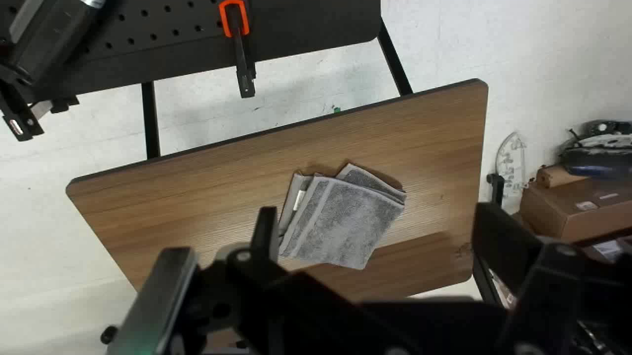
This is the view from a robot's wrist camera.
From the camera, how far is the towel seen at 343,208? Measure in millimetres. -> ~602 mm.
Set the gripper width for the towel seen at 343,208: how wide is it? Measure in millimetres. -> ~189 mm.
